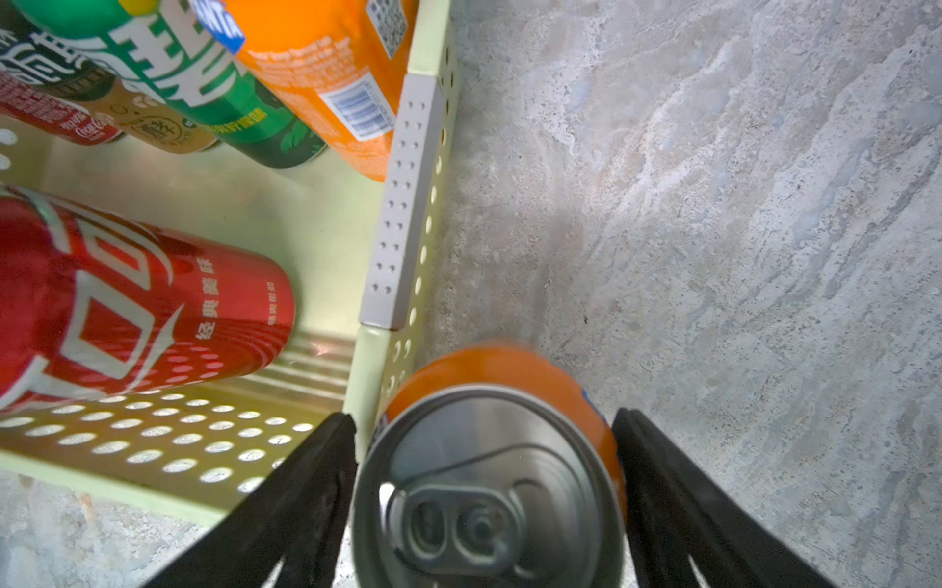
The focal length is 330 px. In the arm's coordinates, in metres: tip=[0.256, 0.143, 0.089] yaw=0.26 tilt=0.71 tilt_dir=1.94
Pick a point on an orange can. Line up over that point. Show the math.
Orange can: at (489, 488)
Going straight down, the gripper lands at: (479, 478)
Offset right in the image ≈ 0.005 m
Offset up in the image ≈ 0.006 m (as if seen from straight overhead; perspective puts the point's pixel below the landing spot)
Image right, in the arm's axes = (cos(yaw), sin(yaw)) = (cos(0.26), sin(0.26)) = (0.966, 0.257)
Image up, in the arm's axes = (-sin(yaw), cos(yaw)) = (-0.257, 0.966)
Move = offset right * image right + offset up * image up = 0.005 * (0.966, 0.257) + 0.006 * (-0.257, 0.966) = (0.003, 0.007) m
Target = tip + move = (0.256, 0.143) + (0.003, 0.007) = (0.259, 0.150) m
Distance to move = sqrt(0.003^2 + 0.007^2) = 0.008 m
Lined up before moving (within 0.02 m)? 0.008 < 0.02, so yes
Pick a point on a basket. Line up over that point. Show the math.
Basket: at (403, 204)
Going straight down, the gripper lands at: (479, 478)
Offset right in the image ≈ -0.027 m
Offset up in the image ≈ 0.082 m
Image right, in the arm's axes = (cos(yaw), sin(yaw)) = (cos(0.26), sin(0.26)) = (0.966, 0.257)
Image up, in the arm's axes = (-sin(yaw), cos(yaw)) = (-0.257, 0.966)
Move = offset right * image right + offset up * image up = -0.027 * (0.966, 0.257) + 0.082 * (-0.257, 0.966) = (-0.047, 0.072) m
Target = tip + move = (0.256, 0.143) + (-0.047, 0.072) = (0.209, 0.215) m
Distance to move = sqrt((-0.047)^2 + 0.072^2) = 0.086 m
Lined up before moving (within 0.02 m)? 0.086 >= 0.02, so no
